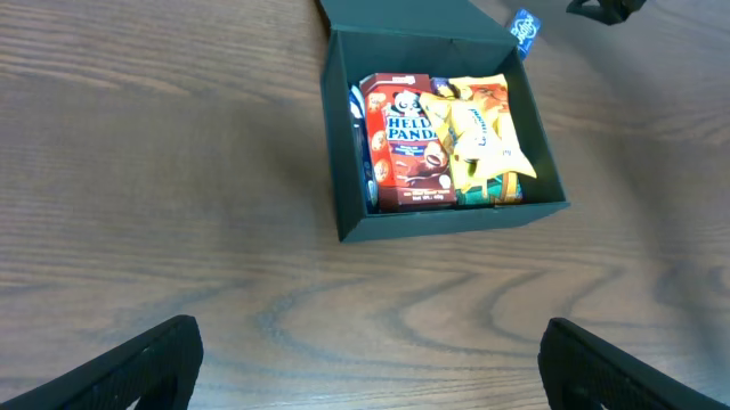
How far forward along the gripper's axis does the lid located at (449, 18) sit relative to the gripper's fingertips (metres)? 0.377 m more.
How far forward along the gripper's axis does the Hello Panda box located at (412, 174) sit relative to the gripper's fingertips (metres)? 0.249 m more.
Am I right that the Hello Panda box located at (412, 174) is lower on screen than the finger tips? No.
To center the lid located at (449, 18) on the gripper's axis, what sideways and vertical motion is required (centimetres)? You'd move 8.8 cm right and 7.9 cm up.
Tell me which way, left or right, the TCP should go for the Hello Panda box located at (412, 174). Looks like right.
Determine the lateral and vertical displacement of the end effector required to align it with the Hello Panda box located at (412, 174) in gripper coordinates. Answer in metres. Go 0.041 m right and 0.052 m down.
